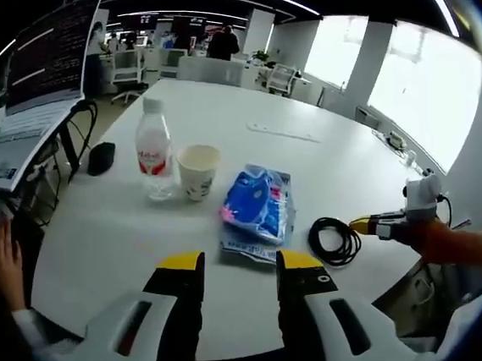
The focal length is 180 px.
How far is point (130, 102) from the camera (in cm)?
221.1
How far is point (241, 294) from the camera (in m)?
0.200
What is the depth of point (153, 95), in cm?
66.5
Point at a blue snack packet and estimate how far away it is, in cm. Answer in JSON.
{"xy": [257, 205], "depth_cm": 29.0}
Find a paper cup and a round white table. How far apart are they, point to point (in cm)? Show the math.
Paper cup: at (198, 170), depth ≈ 25.0 cm
Round white table: at (320, 154), depth ≈ 57.2 cm
Difference across the image ≈ 34.1 cm
Depth difference = 57.2 - 25.0 = 32.2 cm
Distance = sqrt(difference across the image^2 + depth difference^2) = sqrt(34.1^2 + 32.2^2) = 46.9 cm
